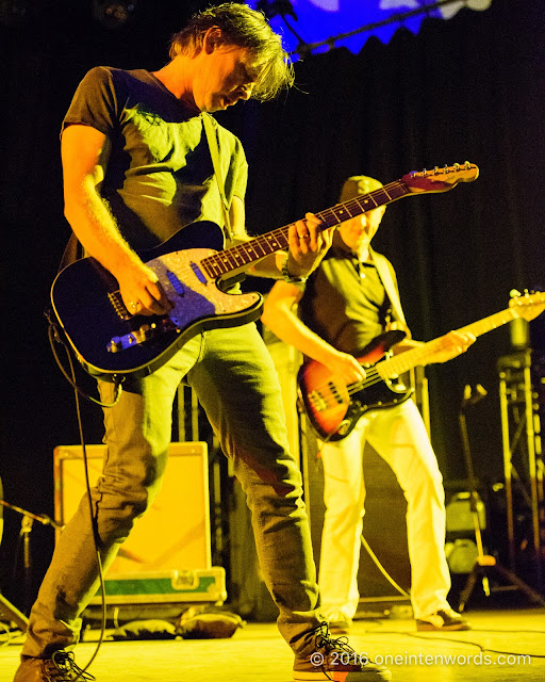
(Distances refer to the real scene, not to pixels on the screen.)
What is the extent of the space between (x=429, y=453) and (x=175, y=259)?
214 centimetres

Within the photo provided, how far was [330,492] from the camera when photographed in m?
4.15

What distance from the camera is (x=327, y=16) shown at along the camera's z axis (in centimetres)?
645

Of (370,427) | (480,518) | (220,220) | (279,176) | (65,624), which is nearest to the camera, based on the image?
(65,624)

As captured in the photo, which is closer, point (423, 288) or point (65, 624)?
point (65, 624)

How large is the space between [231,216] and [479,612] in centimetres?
323

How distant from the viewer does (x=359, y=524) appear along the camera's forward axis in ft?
13.5

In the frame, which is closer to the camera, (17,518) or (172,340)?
(172,340)

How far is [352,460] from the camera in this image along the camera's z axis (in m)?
4.10

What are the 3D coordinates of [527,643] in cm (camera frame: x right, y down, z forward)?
(104, 123, 337)

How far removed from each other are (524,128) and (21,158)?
361cm

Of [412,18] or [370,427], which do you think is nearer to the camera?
[370,427]

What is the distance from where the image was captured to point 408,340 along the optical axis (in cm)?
438

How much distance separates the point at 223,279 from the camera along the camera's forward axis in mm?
2506

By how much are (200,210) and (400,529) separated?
2914 millimetres

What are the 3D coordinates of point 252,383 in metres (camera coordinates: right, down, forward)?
(-0.06, 0.13, 2.49)

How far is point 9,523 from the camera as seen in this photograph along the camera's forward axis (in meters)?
5.65

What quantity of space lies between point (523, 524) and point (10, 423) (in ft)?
11.9

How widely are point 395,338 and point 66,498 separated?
2056mm

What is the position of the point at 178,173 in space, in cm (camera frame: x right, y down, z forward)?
(-30, -53, 259)

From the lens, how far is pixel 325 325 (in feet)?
14.1

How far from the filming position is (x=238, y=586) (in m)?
5.16

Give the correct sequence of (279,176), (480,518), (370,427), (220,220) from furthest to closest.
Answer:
(279,176) > (480,518) > (370,427) > (220,220)
